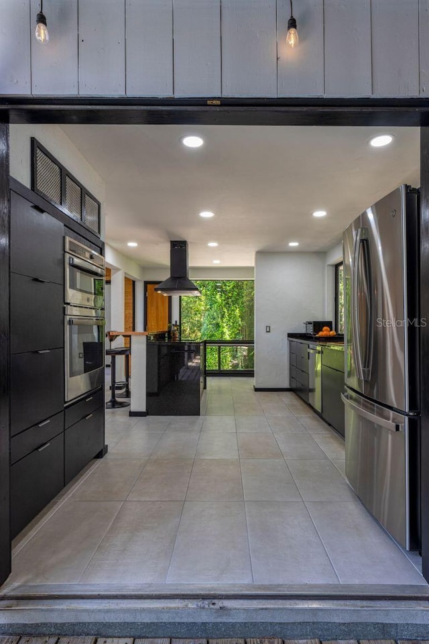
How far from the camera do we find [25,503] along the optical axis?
1.79m

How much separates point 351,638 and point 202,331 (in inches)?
282

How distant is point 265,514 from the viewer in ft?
6.84

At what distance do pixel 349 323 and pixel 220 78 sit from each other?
1.67m

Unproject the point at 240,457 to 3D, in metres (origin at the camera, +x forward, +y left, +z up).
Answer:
(3.06, -0.23, -1.21)

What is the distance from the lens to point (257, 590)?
1438 mm

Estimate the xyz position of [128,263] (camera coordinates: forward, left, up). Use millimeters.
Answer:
(7086, 1782, 1199)

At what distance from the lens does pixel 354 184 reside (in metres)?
3.23

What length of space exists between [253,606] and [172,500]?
98 cm

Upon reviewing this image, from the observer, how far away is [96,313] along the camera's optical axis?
2896 millimetres

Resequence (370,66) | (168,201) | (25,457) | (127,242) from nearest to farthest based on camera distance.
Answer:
(370,66) < (25,457) < (168,201) < (127,242)

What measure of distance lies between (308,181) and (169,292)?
2965 millimetres

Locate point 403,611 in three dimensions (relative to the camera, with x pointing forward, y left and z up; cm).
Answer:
(137, -76, -116)

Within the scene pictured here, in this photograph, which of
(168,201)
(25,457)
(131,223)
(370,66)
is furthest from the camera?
(131,223)

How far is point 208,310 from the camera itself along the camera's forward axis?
8.38 meters

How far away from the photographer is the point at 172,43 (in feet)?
4.35

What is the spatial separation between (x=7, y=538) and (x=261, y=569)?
3.74 ft

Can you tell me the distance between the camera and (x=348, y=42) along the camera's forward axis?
4.35 ft

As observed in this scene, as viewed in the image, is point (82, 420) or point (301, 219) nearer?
point (82, 420)

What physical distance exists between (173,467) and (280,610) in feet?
5.20

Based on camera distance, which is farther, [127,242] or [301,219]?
[127,242]

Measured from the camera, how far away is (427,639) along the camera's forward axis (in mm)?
1341

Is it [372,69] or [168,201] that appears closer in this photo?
[372,69]
